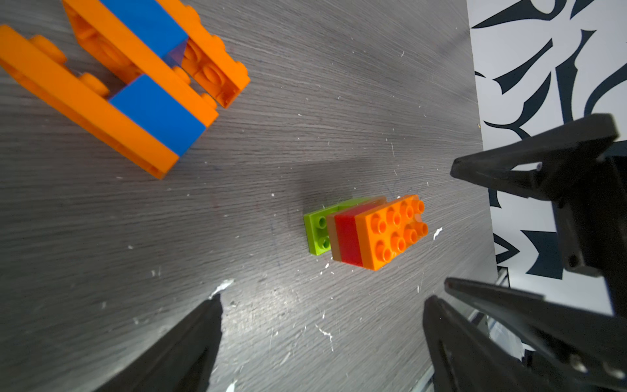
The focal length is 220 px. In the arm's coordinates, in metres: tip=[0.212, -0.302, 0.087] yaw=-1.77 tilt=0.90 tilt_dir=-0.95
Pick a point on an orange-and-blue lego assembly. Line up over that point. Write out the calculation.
Orange-and-blue lego assembly: pixel (147, 38)
Spot straight below the gripper: (249, 280)
Offset right in the picture: about -0.067 m
Offset up in the picture: about 0.114 m
Picture right, in the arm's axes = (cos(yaw), sin(yaw)) = (cos(-1.77), sin(-1.77)) = (-0.198, -0.980)
Picture up, in the arm's axes = (-sin(yaw), cos(yaw)) = (0.980, -0.198)
Move = offset right * picture right + offset up * picture up = -0.067 * (-0.198, -0.980) + 0.114 * (0.980, -0.198) = (0.125, 0.043) m
Goal = tip + move = (0.212, -0.302) + (0.125, 0.043) = (0.337, -0.259) m
Length of the move = sqrt(0.125^2 + 0.043^2) = 0.132 m
Lined up before moving (within 0.02 m)? 0.132 >= 0.02, so no
